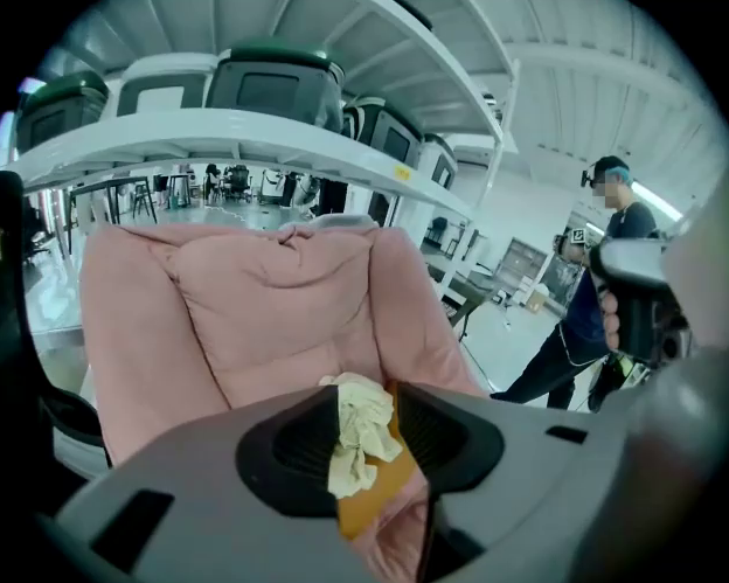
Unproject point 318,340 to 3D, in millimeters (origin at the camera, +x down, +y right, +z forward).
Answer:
(90, -84, 310)

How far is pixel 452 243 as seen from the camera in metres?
3.86

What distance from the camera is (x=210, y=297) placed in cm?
18.9

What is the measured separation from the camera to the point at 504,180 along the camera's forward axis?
112.52 inches

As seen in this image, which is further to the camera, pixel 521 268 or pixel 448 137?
pixel 521 268

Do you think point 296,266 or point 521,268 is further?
point 521,268

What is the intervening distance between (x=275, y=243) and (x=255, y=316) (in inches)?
4.65

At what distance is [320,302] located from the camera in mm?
303

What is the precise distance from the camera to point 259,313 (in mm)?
233

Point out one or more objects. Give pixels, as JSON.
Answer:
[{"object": "cloth", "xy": [359, 431]}, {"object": "orange seat", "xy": [369, 507]}]

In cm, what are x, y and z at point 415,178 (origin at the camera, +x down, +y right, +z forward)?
(-31.7, 14.1, 43.4)

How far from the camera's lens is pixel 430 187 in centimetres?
48.5

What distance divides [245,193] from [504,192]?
6107 mm

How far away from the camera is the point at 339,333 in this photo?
351mm

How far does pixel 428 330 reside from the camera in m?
0.42

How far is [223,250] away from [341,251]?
0.657 feet

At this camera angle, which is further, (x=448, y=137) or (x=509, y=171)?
(x=509, y=171)

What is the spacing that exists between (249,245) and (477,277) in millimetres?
1211
